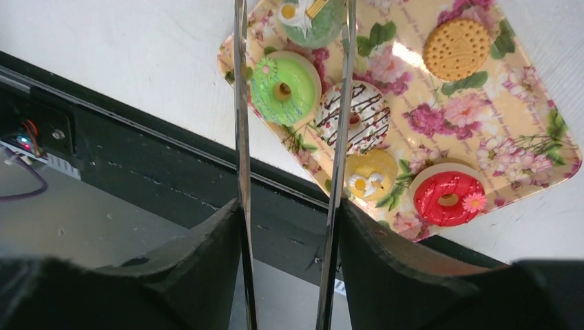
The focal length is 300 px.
Input: If a divider were set up midway between the red donut near 447,185 and the green iced donut near 284,82, which compartment would the red donut near 447,185 end up in, from the camera's view: right or left?
Output: Right
Input: After releasing the green iced donut near 284,82, which way in the camera image should the wrist move to get to the red donut near 447,185, left or right?
Output: Right
Input: Suppose the gripper picks items starting from the bottom of the frame and working up. Which of the chocolate-drizzled white donut near 370,109 or the red donut near 447,185 does it pick first?
Output: The red donut
